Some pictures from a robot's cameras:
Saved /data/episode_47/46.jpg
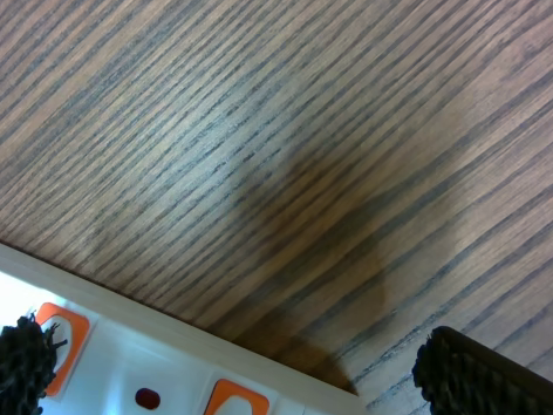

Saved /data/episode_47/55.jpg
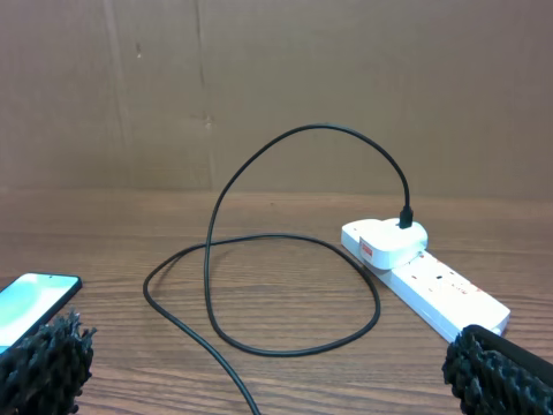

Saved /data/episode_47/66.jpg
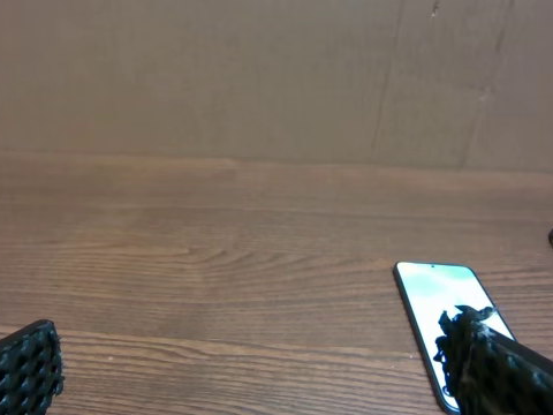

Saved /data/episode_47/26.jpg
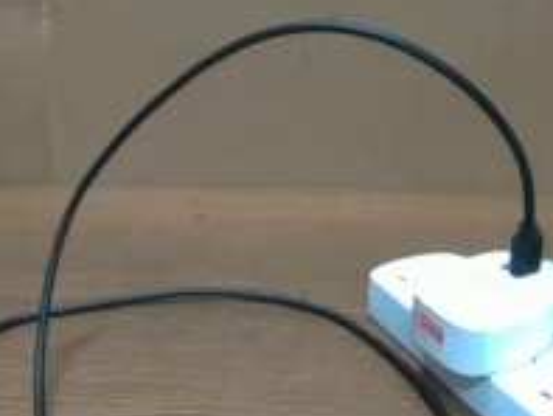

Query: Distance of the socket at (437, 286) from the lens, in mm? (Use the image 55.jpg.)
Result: around 363 millimetres
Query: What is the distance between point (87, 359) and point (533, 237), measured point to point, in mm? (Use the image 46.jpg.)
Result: around 129 millimetres
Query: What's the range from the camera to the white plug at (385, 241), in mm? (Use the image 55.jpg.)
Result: around 388 millimetres
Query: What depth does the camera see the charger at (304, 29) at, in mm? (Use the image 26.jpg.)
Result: around 572 millimetres
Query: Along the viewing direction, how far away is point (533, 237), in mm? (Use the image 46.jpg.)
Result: around 115 millimetres
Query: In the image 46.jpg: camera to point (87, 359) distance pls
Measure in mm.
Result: around 97 millimetres
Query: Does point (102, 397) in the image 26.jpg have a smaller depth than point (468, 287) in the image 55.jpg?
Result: no
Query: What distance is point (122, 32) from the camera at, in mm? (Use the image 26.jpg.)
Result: around 602 millimetres
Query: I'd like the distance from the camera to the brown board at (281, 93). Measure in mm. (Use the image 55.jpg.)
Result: around 577 millimetres
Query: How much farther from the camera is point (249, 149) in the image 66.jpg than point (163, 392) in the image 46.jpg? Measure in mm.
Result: 517 millimetres
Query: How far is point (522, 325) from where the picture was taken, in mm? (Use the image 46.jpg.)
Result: around 117 millimetres
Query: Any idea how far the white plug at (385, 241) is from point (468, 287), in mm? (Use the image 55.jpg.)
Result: around 89 millimetres
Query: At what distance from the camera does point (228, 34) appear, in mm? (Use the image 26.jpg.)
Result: around 601 millimetres
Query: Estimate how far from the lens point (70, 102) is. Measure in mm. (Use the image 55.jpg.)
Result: around 615 millimetres
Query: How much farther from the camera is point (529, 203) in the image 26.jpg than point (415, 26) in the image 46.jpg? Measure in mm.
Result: 291 millimetres
